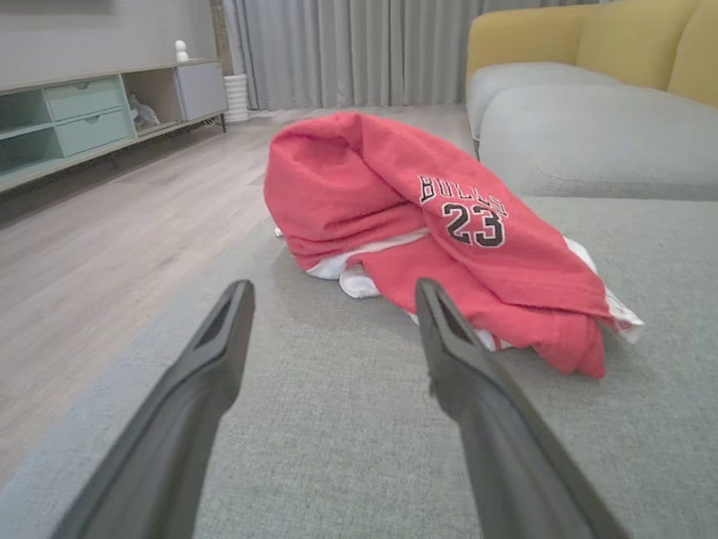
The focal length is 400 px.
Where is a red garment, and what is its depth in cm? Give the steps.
Location: (370, 181)
Edges: (269, 161), (604, 299)
Span in the image = sqrt((604 - 269)^2 + (299 - 161)^2) = 362 px
Physical span ≈ 22.8 cm
Depth = focal length * physical span / span in the image = 400 * 22.8 / 362 = 25.2 cm
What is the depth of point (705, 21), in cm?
115.7
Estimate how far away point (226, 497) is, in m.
0.19
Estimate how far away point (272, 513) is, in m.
0.18
